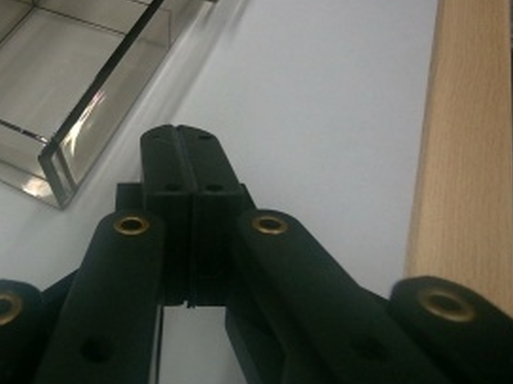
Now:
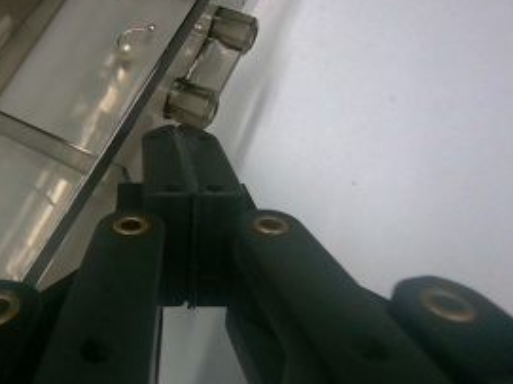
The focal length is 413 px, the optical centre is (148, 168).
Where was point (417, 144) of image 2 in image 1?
[267, 8]
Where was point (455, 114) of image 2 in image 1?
out of view
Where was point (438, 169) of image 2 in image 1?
[278, 19]
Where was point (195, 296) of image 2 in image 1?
on the gripper
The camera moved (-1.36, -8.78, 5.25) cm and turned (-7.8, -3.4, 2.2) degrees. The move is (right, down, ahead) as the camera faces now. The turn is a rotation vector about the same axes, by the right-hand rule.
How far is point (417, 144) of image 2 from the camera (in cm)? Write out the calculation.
In image 1: (267, 8)
Lens distortion: small
With the camera's turn undone = (267, 8) rotated by (7.8, 3.4, -2.2) degrees = (295, -70)
Disparity in y = -70 - 144 = -214 px
Pixels from centre = -70 - 168 = -238 px
Depth = (focal length · move down - pixels from centre · move ahead) / disparity = (413 · (-8.78) - (-238) · 5.25) / (-214) = (-3626.14 - (-1249.5)) / (-214) = -2376.64 / (-214) = 11.1 cm
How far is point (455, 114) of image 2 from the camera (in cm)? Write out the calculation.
In image 1: out of view, so can't triangulate
Estimated depth ≈ 11.1 cm
